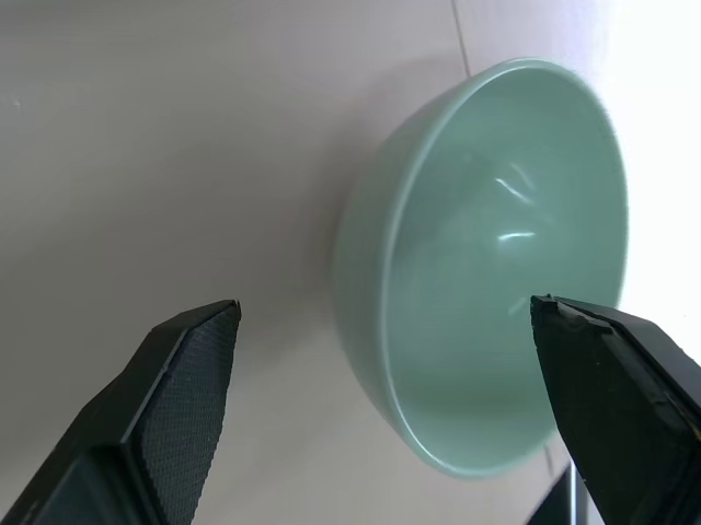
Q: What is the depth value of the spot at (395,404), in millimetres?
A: It's about 104 mm away.
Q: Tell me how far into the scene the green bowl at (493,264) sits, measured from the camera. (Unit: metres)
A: I'd estimate 0.185 m.
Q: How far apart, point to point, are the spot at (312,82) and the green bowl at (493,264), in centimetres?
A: Roughly 10.4 cm.
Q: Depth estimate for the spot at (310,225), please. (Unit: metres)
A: Roughly 0.147 m from the viewpoint.
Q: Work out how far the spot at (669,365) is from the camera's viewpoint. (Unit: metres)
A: Maybe 0.063 m.
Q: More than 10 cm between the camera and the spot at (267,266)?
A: Yes
